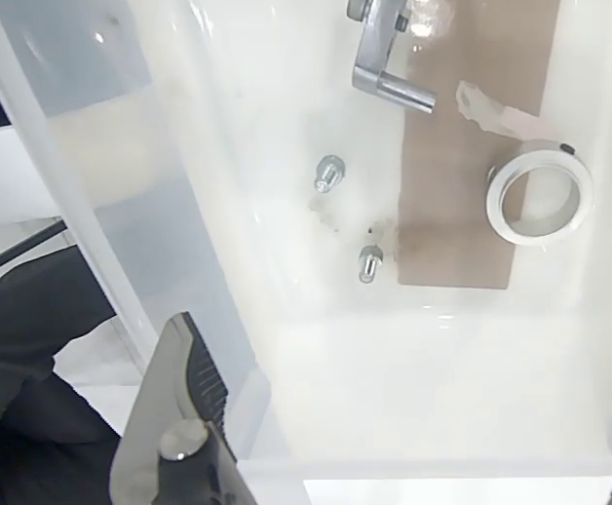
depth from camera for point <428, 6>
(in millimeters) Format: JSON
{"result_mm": 177}
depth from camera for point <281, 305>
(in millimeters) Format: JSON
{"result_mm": 279}
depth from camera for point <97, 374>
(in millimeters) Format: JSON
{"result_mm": 1512}
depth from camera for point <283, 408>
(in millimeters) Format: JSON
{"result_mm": 333}
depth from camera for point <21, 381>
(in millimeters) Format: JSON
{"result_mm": 768}
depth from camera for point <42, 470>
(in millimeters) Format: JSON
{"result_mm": 895}
